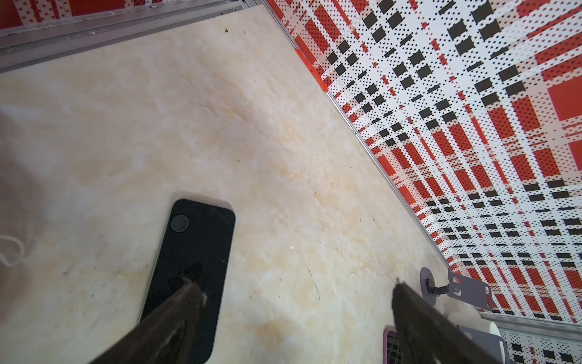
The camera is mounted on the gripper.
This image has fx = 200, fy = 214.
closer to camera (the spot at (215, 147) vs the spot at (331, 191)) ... the spot at (215, 147)
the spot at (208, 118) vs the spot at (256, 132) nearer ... the spot at (208, 118)
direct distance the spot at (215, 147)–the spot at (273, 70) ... 20cm
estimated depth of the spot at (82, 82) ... 21cm
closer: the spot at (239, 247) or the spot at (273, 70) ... the spot at (239, 247)
